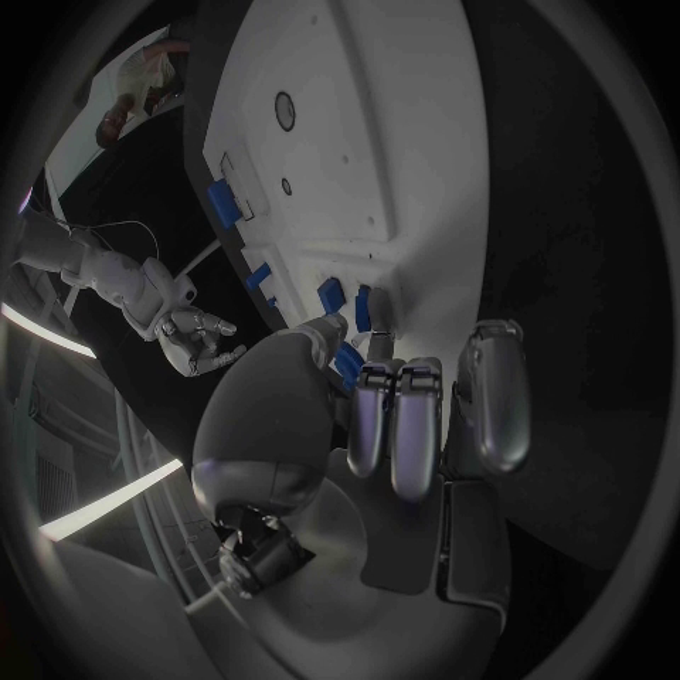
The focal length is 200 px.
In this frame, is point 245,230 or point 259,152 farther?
point 245,230

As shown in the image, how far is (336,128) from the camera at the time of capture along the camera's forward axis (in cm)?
8.4

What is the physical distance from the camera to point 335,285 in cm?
17.0

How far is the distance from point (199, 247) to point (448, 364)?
1520mm

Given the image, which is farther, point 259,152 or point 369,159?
point 259,152

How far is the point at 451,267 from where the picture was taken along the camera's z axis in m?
0.104

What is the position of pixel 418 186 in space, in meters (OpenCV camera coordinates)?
(0.040, -0.068, 0.088)

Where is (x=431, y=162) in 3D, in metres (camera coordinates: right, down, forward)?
(0.044, -0.072, 0.075)

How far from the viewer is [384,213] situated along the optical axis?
0.342 ft

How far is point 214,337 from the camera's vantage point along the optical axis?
1.077 ft

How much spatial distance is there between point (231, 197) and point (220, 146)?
0.064 meters

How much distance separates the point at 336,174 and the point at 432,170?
0.196 feet

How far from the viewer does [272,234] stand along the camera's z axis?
0.741 feet

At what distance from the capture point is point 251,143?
0.464 ft

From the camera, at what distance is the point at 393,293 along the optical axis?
14.2 cm

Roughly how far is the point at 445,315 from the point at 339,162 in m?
0.109

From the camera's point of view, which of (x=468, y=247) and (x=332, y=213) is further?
(x=332, y=213)

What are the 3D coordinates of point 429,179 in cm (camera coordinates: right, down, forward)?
(4.5, -6.8, 8.1)

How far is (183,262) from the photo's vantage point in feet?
3.317

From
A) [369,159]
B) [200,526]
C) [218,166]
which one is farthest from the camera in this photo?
[200,526]

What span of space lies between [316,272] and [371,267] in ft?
0.248

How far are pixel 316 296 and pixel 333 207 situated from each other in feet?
0.388

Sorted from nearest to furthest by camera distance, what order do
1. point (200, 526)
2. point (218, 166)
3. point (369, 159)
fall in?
point (369, 159) → point (218, 166) → point (200, 526)
